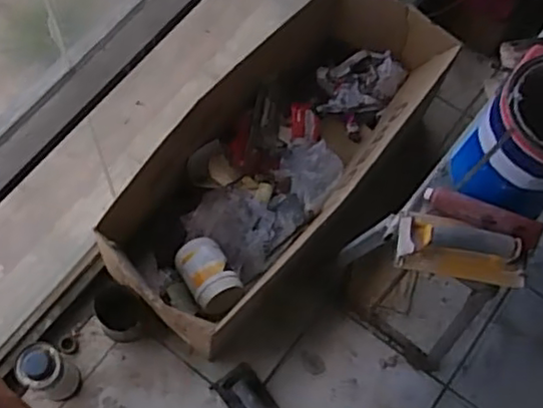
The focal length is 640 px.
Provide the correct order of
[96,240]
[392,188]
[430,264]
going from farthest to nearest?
[392,188] → [96,240] → [430,264]

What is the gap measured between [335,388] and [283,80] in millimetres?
694

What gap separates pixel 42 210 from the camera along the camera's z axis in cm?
174.9

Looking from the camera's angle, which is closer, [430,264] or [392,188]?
[430,264]

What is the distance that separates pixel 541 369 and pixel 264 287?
612mm

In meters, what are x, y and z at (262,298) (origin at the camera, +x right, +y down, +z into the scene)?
(-0.022, 0.200, 1.352)

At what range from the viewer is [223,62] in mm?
1594

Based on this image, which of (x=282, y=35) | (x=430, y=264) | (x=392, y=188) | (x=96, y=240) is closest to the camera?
(x=430, y=264)

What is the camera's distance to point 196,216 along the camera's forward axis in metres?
1.38

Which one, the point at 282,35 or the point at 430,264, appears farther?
the point at 282,35

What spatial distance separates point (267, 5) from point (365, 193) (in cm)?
58.4

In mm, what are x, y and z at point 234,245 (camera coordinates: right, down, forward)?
(-82, 89, 1366)

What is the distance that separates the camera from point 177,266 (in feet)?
4.20

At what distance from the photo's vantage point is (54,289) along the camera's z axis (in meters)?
1.32

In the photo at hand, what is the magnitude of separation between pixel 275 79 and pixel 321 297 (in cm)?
50.7

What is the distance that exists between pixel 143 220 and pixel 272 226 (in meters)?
0.27

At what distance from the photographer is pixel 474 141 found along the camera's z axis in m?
0.99

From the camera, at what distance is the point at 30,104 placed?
0.86m

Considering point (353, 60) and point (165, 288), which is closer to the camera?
point (165, 288)

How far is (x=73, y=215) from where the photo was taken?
1380 mm

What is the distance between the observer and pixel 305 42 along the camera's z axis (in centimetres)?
148.3

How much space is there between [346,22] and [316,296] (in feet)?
2.00

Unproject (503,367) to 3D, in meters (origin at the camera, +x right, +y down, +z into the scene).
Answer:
(0.488, 0.351, 1.431)
